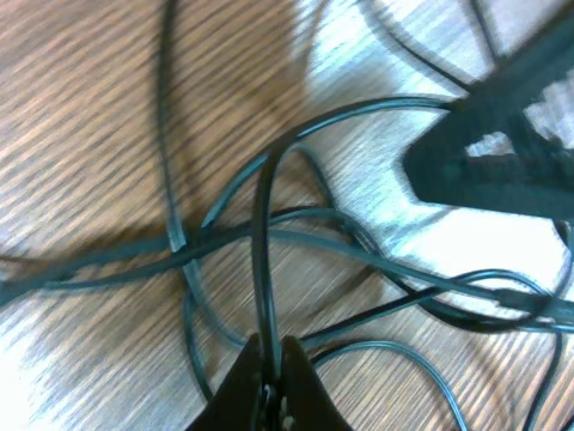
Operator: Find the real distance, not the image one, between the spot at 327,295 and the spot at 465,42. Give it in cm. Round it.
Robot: 11 centimetres.
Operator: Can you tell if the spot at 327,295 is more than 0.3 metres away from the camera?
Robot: No.
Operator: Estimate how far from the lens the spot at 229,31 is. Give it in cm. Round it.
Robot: 11 centimetres.
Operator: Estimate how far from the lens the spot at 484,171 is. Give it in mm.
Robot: 94 millimetres.
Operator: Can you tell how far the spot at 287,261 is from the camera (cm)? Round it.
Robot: 12 centimetres.
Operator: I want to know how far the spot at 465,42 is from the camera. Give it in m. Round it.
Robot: 0.16 metres.
